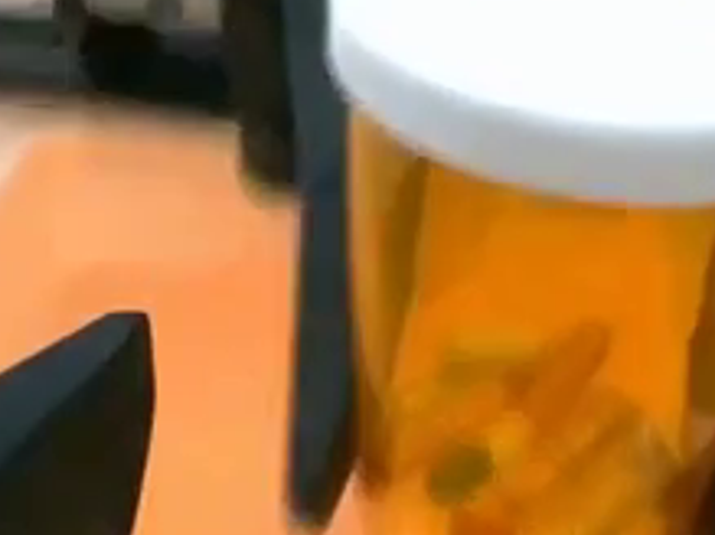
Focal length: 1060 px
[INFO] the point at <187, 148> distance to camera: 43.0 cm.
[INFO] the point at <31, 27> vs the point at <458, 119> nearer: The point at <458, 119>.
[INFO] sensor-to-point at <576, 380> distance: 8.4 cm.
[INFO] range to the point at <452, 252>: 8.0 cm.
